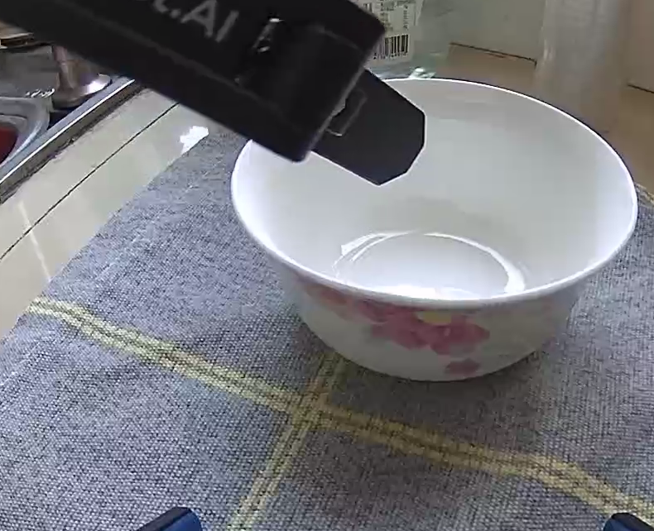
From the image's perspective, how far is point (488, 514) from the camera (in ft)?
0.466

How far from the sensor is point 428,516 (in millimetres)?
144

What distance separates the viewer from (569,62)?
275 millimetres

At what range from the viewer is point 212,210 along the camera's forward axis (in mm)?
246

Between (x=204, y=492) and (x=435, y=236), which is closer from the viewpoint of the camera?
(x=204, y=492)

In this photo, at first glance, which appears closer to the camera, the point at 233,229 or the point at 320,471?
the point at 320,471

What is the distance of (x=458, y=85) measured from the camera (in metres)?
0.205

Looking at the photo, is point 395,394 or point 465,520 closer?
point 465,520

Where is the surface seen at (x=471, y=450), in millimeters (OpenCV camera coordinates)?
(38, 49, 157)

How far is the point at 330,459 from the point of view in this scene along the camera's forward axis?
0.526ft

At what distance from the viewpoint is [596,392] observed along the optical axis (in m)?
0.166

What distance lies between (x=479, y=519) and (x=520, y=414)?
35 mm

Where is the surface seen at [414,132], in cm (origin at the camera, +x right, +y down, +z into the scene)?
(1.7, -2.7, 12.0)

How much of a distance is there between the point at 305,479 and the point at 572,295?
83 millimetres

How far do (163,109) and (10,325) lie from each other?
16.3 centimetres

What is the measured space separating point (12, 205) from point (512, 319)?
24.7 cm

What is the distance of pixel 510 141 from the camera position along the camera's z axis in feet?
0.658
